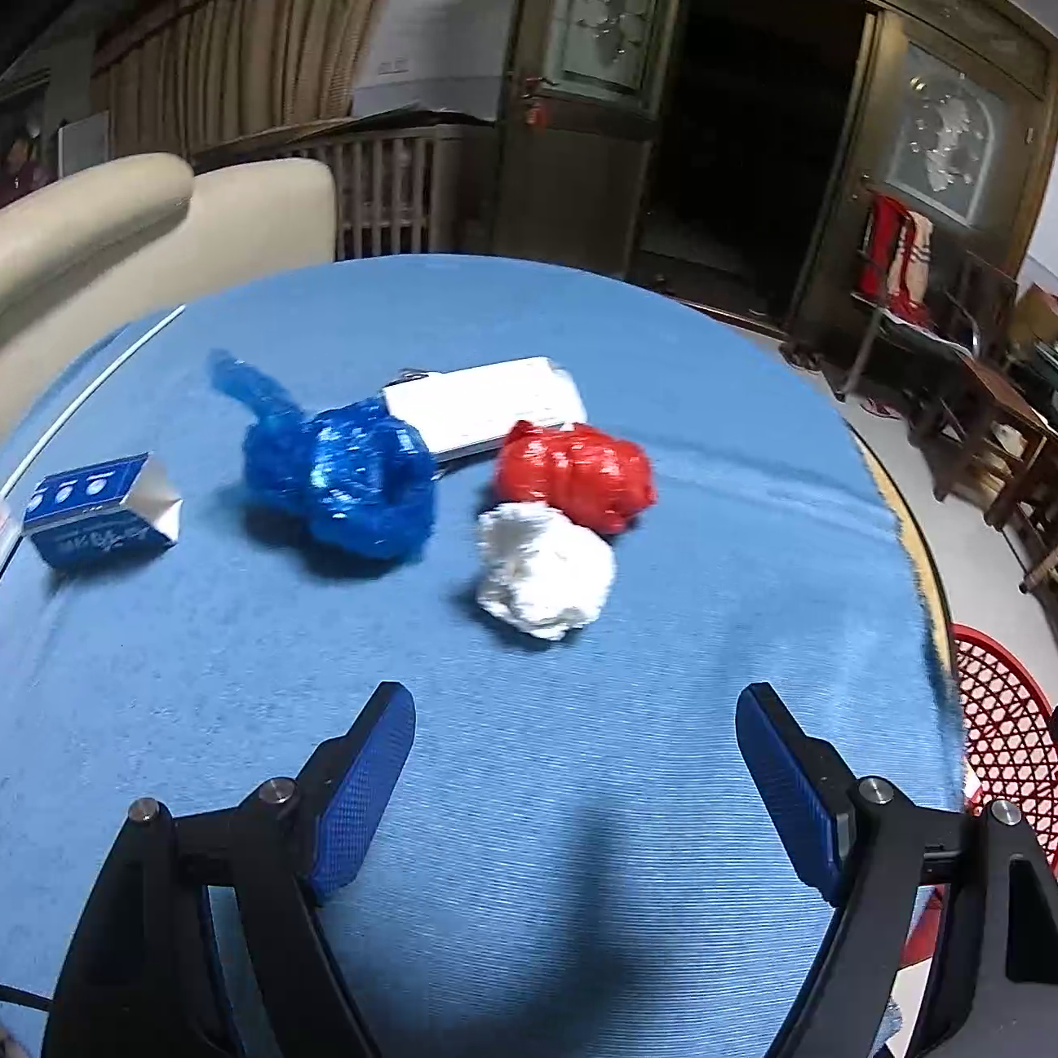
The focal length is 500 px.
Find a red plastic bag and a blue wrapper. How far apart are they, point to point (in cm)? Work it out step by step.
Red plastic bag: pixel (588, 474), depth ≈ 22.8 cm
Blue wrapper: pixel (352, 471), depth ≈ 18.8 cm
Offset in the image plane ≈ 9.7 cm
Depth offset = 22.8 - 18.8 = 4.0 cm
Straight-line distance = √(offset in the image plane² + depth offset²) = √(9.7² + 4.0²) = 10.5 cm
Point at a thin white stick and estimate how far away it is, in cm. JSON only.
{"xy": [180, 308], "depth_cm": 44.2}
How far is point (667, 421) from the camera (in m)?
0.344
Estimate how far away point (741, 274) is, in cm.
304.9
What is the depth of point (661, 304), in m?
0.536
